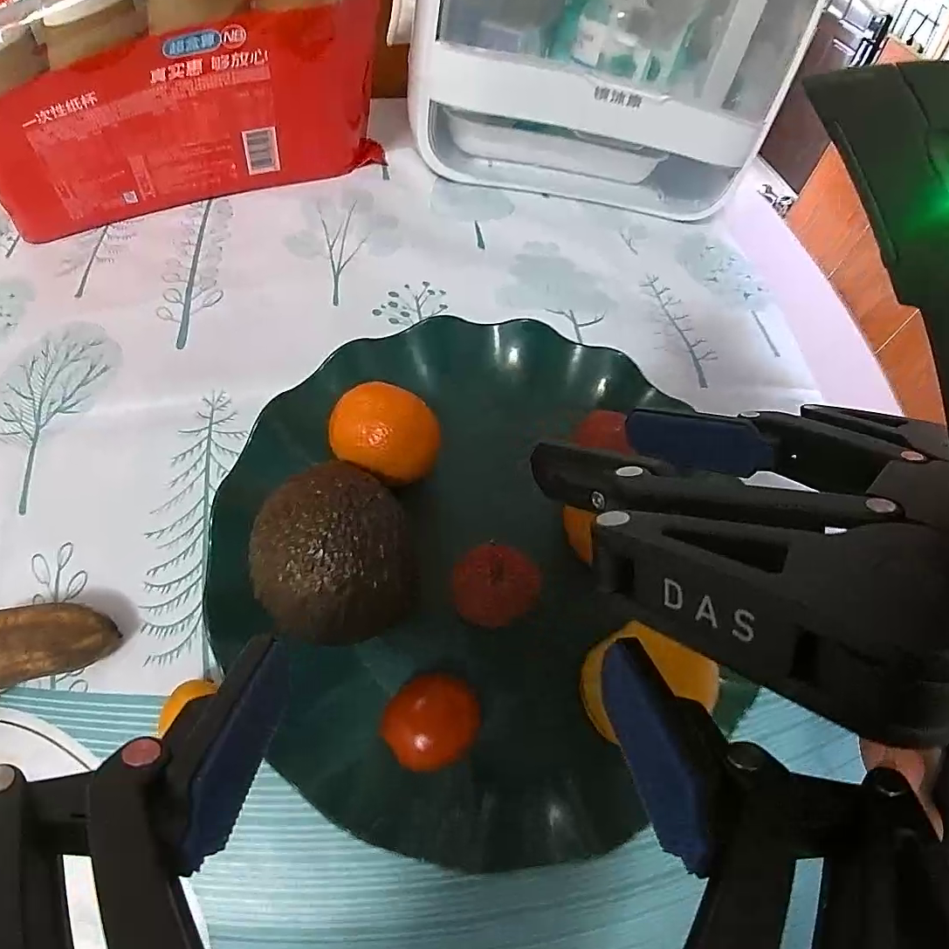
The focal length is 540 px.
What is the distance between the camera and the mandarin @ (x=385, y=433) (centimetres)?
20.0 centimetres.

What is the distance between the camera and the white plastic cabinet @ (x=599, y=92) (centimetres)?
24.3 centimetres.

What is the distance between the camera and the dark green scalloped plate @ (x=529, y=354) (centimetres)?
25.3 centimetres.

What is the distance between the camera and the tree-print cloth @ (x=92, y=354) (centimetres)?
25.5 centimetres.

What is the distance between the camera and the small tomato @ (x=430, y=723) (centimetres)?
17.2 centimetres.

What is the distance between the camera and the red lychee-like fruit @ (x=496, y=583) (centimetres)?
19.1 centimetres.

